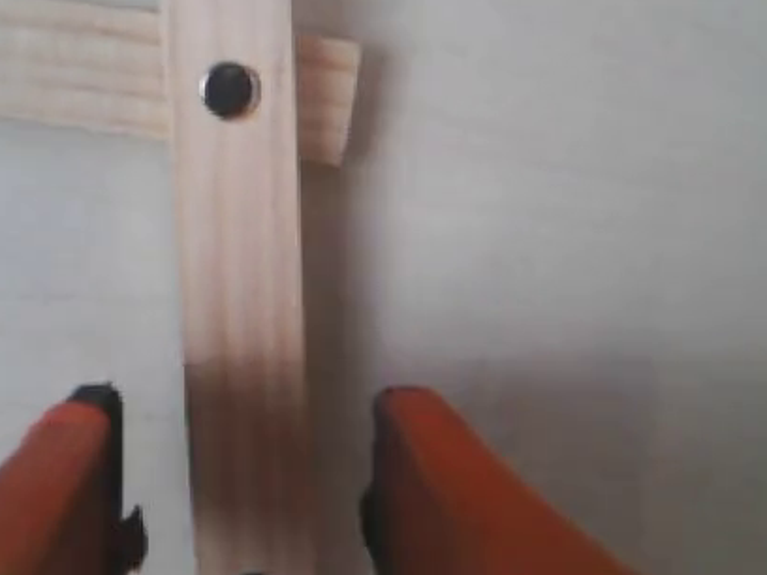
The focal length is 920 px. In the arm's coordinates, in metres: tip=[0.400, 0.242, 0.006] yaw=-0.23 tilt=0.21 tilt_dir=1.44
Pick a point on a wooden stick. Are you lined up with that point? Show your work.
Wooden stick: at (226, 10)
Spot straight below the gripper: (254, 452)
Gap right in the image ≈ -0.004 m
Gap up in the image ≈ 0.057 m
Image right, in the arm's axes = (cos(yaw), sin(yaw)) = (cos(-0.23), sin(-0.23)) = (0.974, -0.228)
Image up, in the arm's axes = (-sin(yaw), cos(yaw)) = (0.228, 0.974)
Move = gap right × image right + gap up × image up = -0.004 × (0.974, -0.228) + 0.057 × (0.228, 0.974) = (0.009, 0.056) m
Target = tip + move = (0.400, 0.242) + (0.009, 0.056) = (0.409, 0.298) m
Distance to move = √(0.009² + 0.056²) = 0.057 m
Lined up (within 0.02 m)? 0.057 ≥ 0.02, so no
